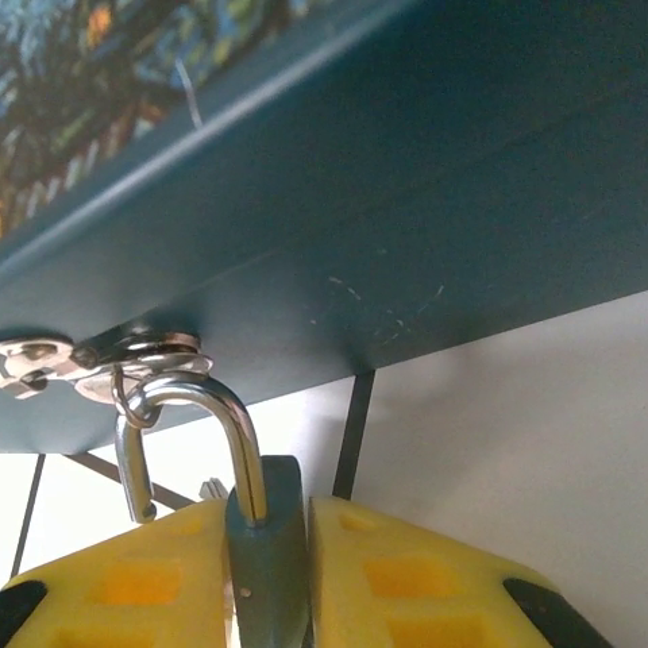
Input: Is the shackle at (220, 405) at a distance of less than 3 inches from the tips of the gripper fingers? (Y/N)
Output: Y
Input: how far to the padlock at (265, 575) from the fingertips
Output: 16 millimetres
